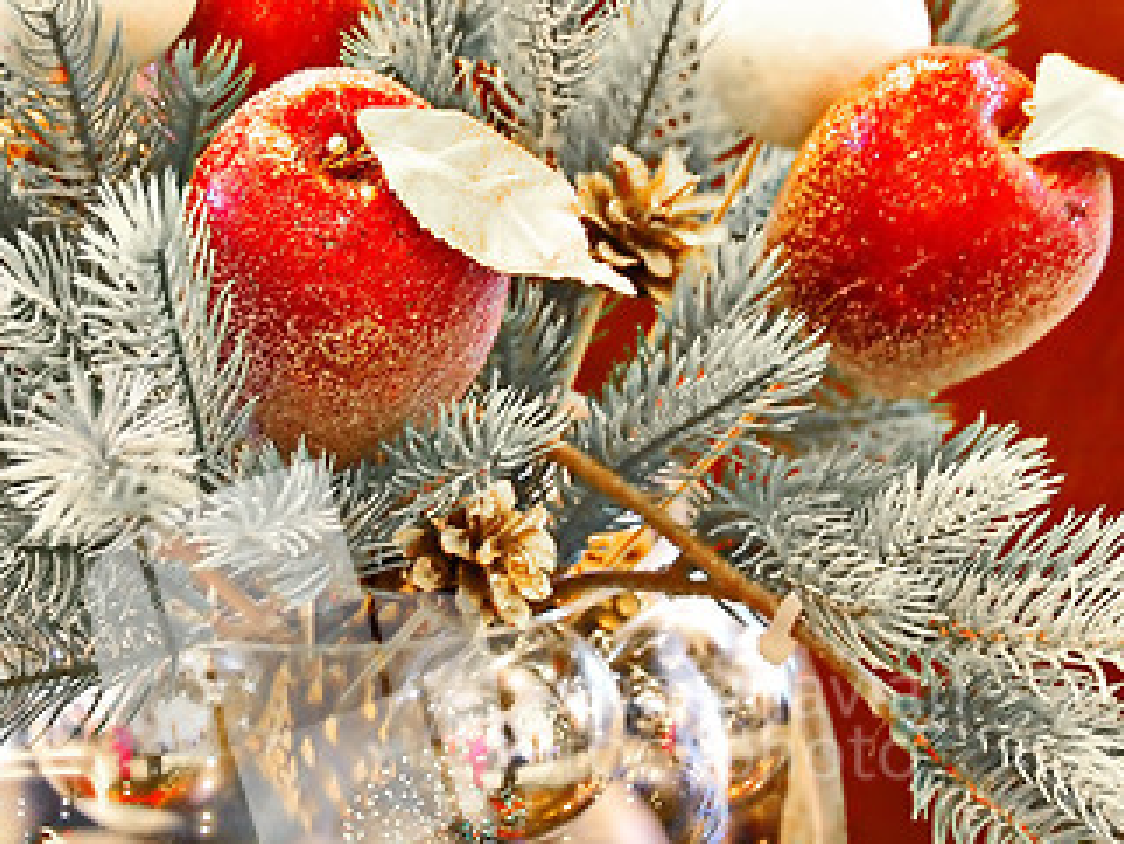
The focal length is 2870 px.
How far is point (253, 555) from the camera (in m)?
0.62
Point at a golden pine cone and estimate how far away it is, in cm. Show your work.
Position in the image: (484, 555)
Opposite edges: (397, 541), (554, 565)
Apparent size = sqrt((554 - 397)**2 + (565 - 541)**2) = 159 px
Real size ~ 3.6 cm
Distance from the camera = focal length * real size / apparent size = 2870 * 3.6 / 159 = 65.0 cm
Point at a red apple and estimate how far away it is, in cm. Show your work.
Position in the image: (337, 271)
Opposite edges: (267, 89), (397, 429)
Apparent size = sqrt((397 - 267)**2 + (429 - 89)**2) = 364 px
Real size ~ 8.0 cm
Distance from the camera = focal length * real size / apparent size = 2870 * 8.0 / 364 = 63.1 cm
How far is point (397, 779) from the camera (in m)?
0.67
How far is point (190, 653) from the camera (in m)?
0.66
